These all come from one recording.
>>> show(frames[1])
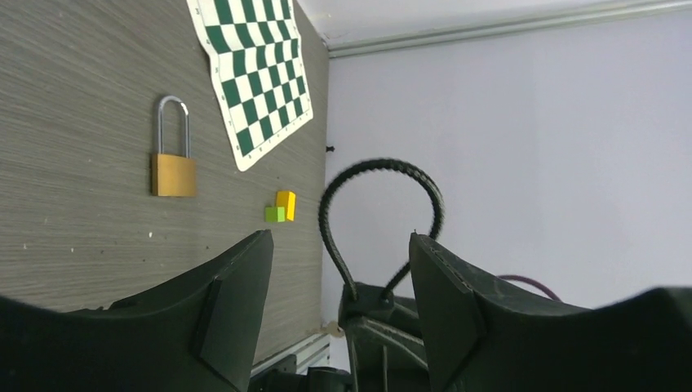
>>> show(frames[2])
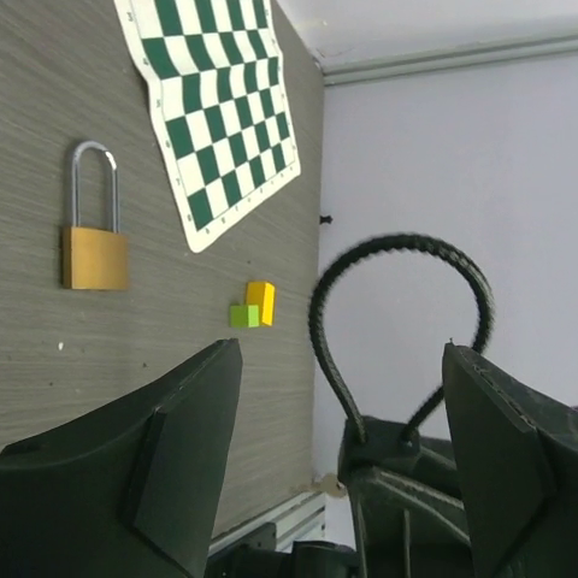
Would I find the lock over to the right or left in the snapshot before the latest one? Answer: left
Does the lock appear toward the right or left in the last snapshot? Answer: left
